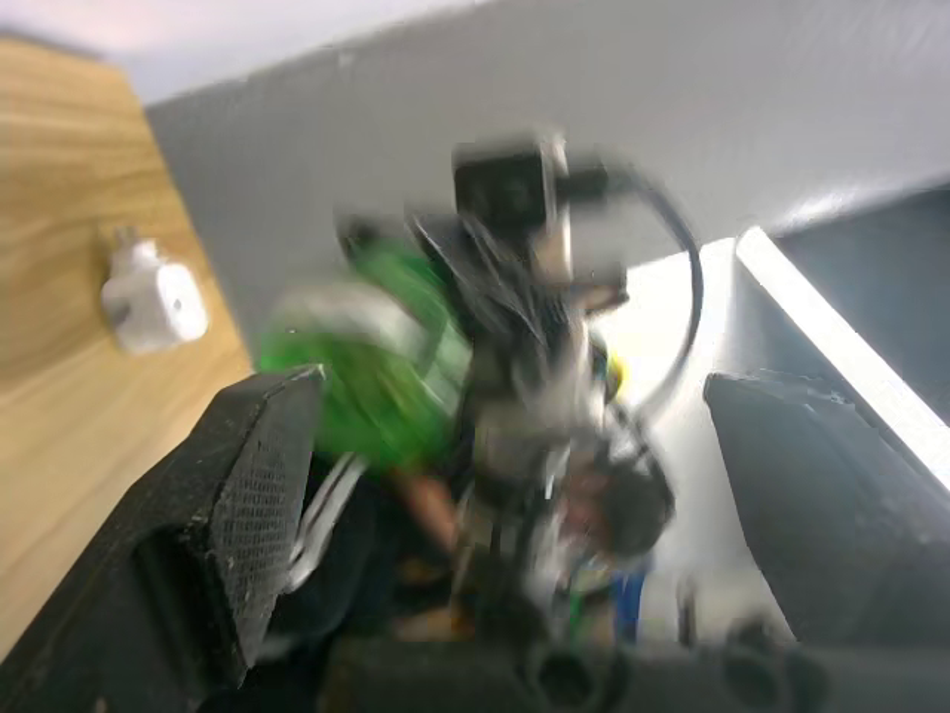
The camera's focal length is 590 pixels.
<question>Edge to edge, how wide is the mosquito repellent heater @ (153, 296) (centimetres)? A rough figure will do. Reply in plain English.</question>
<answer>To fit around the mosquito repellent heater @ (153, 296), the fingers should spread 6cm.</answer>
